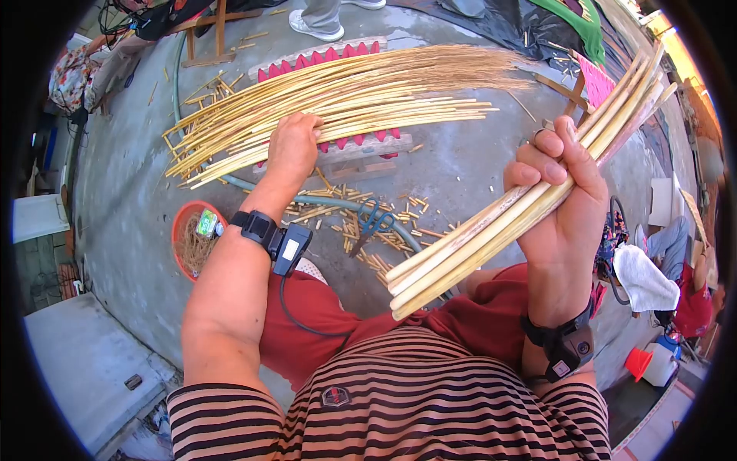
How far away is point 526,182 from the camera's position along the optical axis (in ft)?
0.428

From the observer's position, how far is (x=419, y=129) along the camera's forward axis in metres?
0.658

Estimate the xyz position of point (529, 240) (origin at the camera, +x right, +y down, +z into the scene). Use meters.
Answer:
(0.117, 0.007, 0.150)

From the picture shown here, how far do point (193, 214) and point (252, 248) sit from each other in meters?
0.590

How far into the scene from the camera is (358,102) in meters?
0.363

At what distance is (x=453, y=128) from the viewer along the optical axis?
2.156 feet

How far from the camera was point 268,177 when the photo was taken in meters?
0.283

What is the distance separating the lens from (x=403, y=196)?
2.218 feet

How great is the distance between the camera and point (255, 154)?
0.378m

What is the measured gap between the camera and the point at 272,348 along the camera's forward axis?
0.993 ft

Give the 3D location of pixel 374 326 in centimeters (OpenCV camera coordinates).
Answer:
(0.0, 16.6, 38.4)

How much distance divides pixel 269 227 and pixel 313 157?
0.117 m

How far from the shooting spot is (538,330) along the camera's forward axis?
0.551ft

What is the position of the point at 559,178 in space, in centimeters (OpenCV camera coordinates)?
(11.7, -3.3, 11.2)

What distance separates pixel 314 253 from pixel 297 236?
16.21 inches

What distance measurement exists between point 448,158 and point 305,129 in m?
0.495

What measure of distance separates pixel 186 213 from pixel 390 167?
67.4 centimetres
